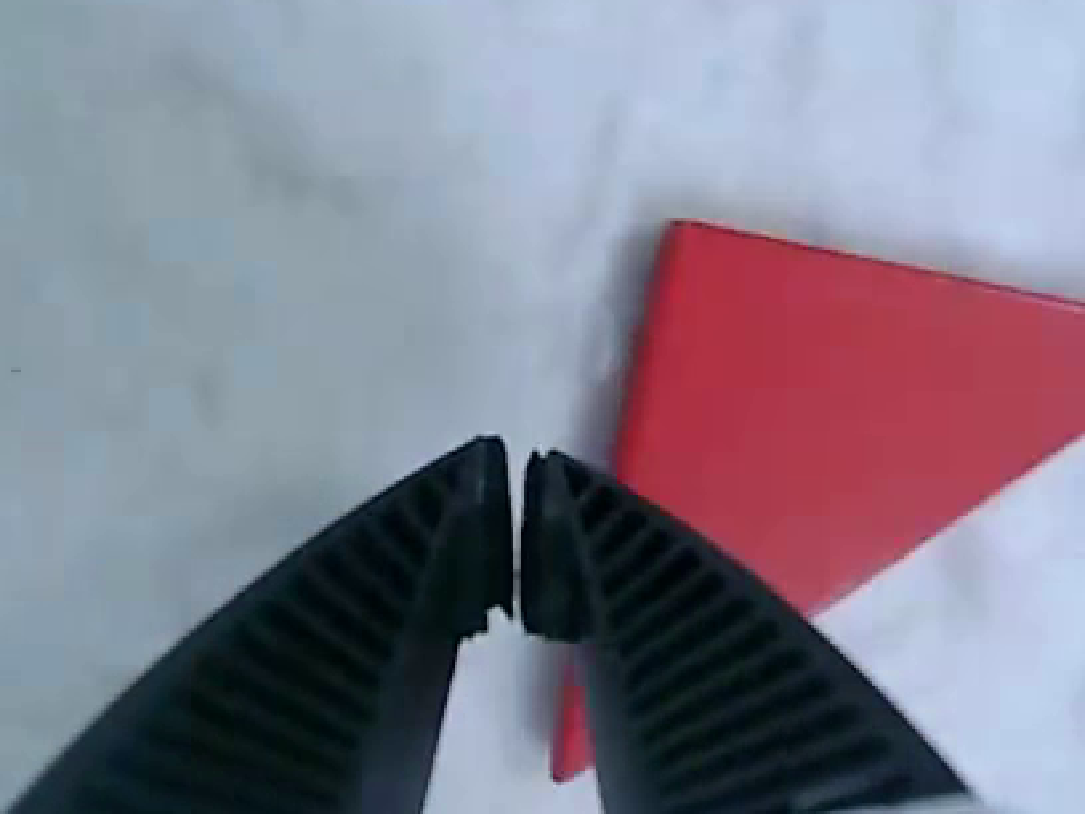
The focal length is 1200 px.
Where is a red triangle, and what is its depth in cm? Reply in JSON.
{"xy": [841, 426], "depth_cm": 14.8}
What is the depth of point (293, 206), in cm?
14.5
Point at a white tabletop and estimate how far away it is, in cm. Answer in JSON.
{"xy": [126, 30], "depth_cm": 14.4}
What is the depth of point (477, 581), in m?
0.116
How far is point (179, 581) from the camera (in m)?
0.145
